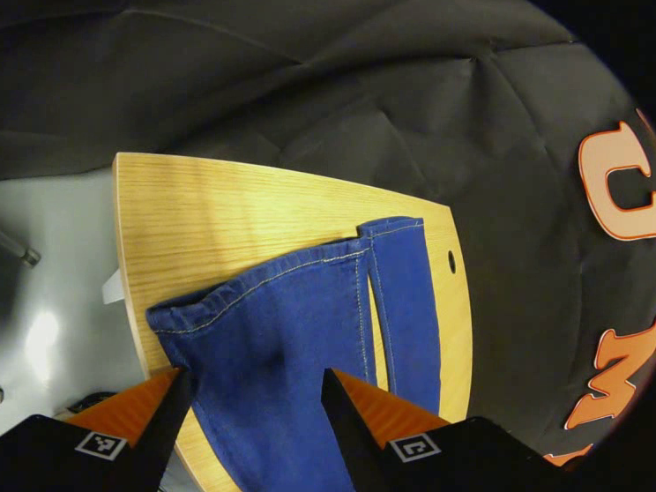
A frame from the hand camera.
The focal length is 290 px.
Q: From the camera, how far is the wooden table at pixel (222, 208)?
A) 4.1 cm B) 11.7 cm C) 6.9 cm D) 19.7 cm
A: D
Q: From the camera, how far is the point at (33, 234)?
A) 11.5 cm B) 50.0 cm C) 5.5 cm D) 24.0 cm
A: B
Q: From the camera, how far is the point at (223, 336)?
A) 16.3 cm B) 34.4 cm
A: A
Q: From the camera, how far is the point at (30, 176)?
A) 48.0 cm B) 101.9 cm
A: A
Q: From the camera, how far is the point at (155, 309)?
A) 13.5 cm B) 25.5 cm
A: A
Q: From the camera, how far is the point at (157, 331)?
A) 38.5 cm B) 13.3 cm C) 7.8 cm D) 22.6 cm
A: B
